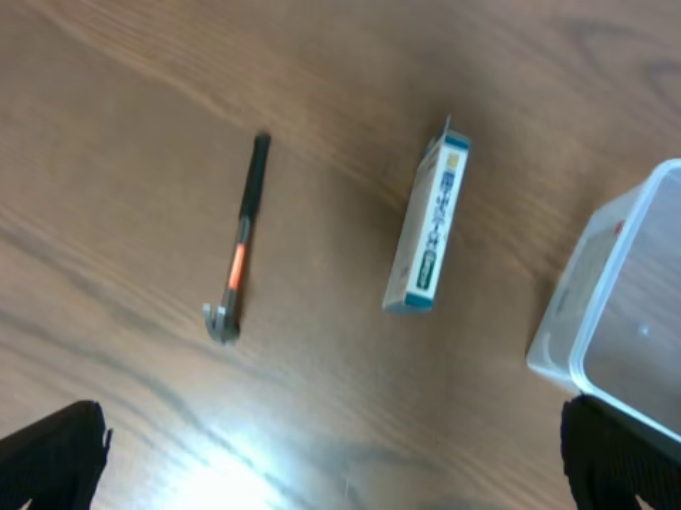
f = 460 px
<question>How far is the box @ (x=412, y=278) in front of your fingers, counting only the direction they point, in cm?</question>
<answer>Approximately 21.5 centimeters</answer>
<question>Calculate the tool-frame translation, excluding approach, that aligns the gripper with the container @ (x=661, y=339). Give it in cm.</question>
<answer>29.0 centimeters right, 17.4 centimeters down</answer>
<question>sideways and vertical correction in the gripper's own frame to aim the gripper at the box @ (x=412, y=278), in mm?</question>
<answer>54 millimeters right, 86 millimeters down</answer>
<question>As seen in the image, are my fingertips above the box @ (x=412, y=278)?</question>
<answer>No</answer>
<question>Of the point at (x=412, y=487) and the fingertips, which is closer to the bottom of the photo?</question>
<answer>The point at (x=412, y=487)</answer>
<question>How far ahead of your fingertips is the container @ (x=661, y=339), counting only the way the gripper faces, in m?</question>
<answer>Approximately 0.262 meters</answer>
